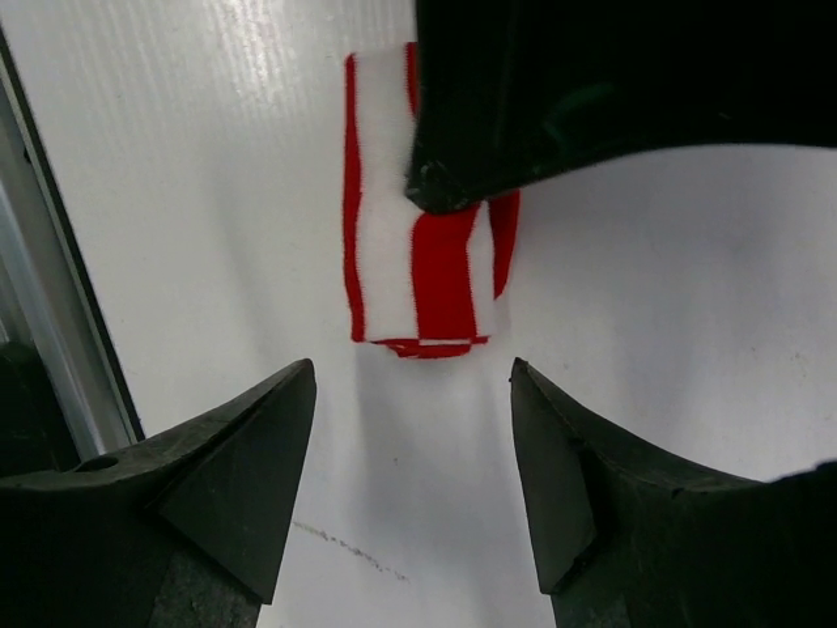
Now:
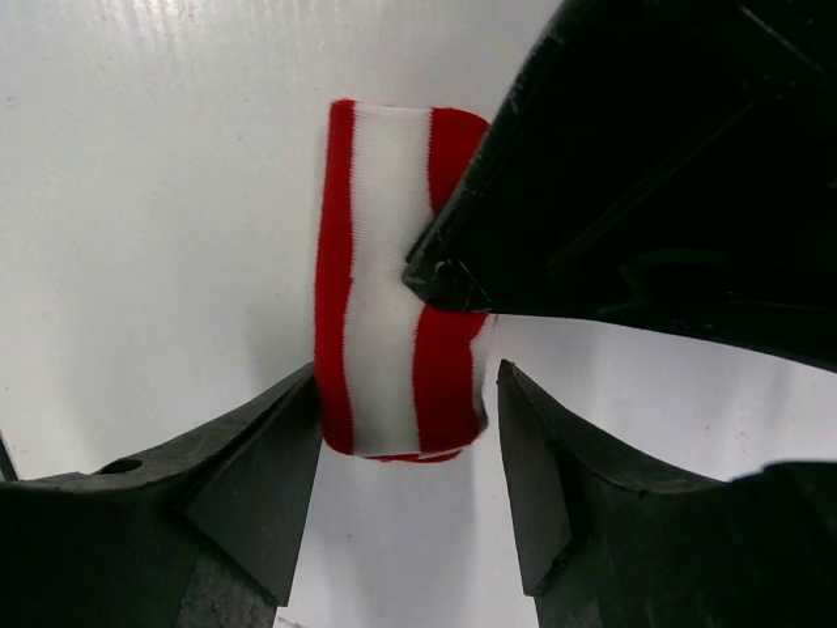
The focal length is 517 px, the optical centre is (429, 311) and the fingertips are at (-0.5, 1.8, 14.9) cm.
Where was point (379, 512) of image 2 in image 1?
[419, 437]
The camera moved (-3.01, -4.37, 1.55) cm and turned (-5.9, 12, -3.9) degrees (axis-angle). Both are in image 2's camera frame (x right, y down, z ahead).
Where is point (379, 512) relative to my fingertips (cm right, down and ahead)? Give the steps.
In image 1: (419, 437)
Lens distortion: small
Corrected for the turn = (419, 437) rotated by (5.9, -12, 3.9) degrees = (303, 380)
Parallax in y = 380 - 512 = -132 px
Pixels from centre = 380 - 311 = 69 px
Depth = (focal length × move down - pixels from centre × move ahead) / parallax = (517 × (-4.37) - 69 × 1.55) / (-132) = (-2259.29 - 106.95) / (-132) = -2366.24 / (-132) = 17.9 cm
Right of the camera = (x - centre x) × depth / focal length = (379 - 429) × 17.9 / 517 = -1.7 cm
Down from the camera = (y - centre y) × depth / focal length = (512 - 311) × 17.9 / 517 = 7.0 cm
Offset = (right, down, depth) - fingertips = (-1.7, 7.0, 17.9) - (-0.5, 1.8, 14.9) = (-1.2, 5.2, 3.0) cm
Would the fingertips close on that exact spot? no
